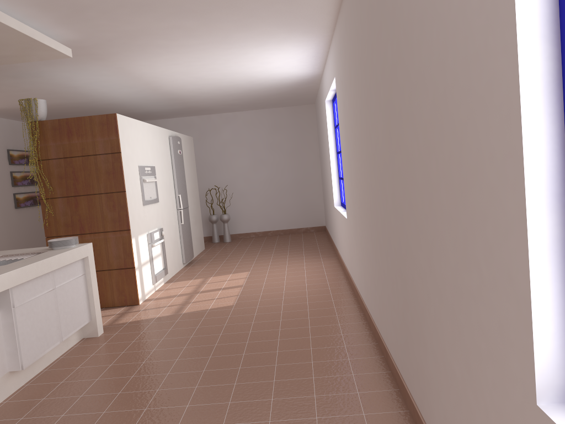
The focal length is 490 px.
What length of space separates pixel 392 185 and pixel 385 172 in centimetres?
17

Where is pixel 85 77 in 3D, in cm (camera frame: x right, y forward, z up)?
(-218, 543, 150)

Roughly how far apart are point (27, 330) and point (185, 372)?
107 cm

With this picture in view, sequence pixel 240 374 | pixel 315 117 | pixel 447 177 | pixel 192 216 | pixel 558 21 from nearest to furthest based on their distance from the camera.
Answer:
1. pixel 558 21
2. pixel 447 177
3. pixel 240 374
4. pixel 192 216
5. pixel 315 117

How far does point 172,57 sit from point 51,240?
2.16 metres

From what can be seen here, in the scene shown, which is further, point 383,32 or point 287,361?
point 287,361

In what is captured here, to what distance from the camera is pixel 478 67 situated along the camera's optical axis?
119cm

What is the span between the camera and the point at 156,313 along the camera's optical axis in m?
4.75

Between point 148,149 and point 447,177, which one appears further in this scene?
point 148,149

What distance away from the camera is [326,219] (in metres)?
9.22

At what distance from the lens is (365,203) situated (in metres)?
3.47

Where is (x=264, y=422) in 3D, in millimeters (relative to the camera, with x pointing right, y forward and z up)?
(-91, 2474, -1064)

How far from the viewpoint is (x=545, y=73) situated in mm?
979

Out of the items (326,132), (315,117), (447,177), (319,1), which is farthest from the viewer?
(315,117)

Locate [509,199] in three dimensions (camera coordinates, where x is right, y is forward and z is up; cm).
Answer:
(50, 108, 3)

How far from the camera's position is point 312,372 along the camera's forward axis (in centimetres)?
302

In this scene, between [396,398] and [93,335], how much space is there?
2.72 metres

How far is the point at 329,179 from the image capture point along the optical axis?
718 centimetres

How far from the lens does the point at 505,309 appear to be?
45.5 inches

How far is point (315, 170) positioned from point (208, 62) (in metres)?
4.68

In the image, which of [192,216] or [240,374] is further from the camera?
[192,216]

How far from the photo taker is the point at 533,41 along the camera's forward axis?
974 millimetres

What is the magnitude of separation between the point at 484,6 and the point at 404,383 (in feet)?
6.49
